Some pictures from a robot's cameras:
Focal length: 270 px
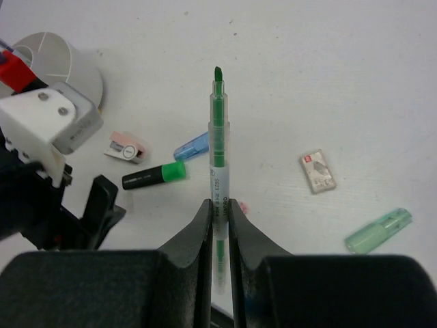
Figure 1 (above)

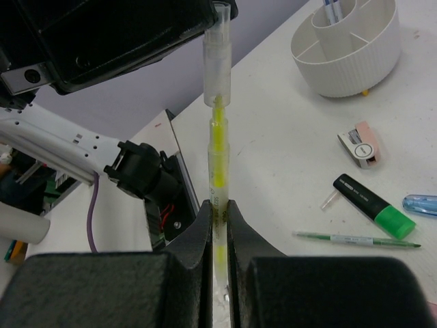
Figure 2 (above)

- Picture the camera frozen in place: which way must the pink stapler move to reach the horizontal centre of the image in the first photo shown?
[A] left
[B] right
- [B]
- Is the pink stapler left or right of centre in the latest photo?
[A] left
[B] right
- [B]
